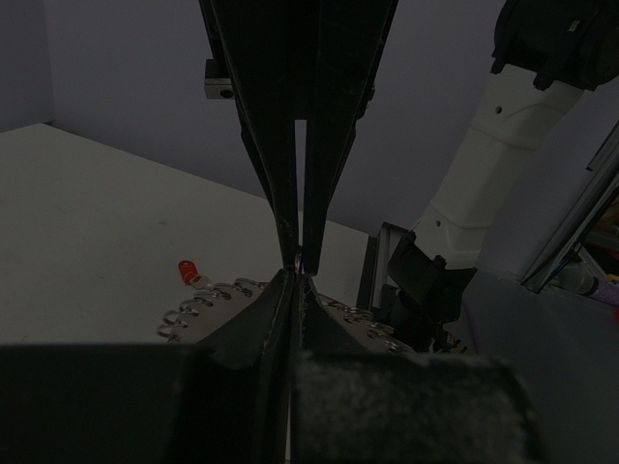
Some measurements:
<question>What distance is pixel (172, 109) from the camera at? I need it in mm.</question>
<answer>It's about 746 mm away.</answer>
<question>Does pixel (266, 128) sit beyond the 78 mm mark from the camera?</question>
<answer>Yes.</answer>
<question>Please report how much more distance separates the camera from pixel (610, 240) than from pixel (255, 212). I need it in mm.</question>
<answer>Roughly 444 mm.</answer>
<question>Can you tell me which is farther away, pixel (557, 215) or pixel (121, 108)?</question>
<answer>Pixel (121, 108) is deeper.</answer>
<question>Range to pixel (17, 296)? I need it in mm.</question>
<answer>About 411 mm from the camera.</answer>
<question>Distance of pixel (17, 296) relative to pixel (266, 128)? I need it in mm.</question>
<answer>approx 424 mm</answer>
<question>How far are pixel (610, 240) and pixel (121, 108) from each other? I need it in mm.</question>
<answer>I'd say 1369 mm.</answer>
